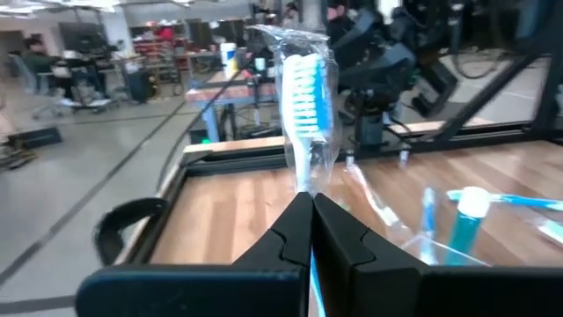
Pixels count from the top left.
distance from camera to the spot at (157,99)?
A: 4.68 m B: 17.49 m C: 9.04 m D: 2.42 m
A
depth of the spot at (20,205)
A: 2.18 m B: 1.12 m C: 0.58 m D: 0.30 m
A
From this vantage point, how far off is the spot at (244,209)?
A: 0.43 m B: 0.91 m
A
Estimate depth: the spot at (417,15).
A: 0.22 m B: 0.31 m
B
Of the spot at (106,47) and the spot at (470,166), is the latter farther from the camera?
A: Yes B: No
B
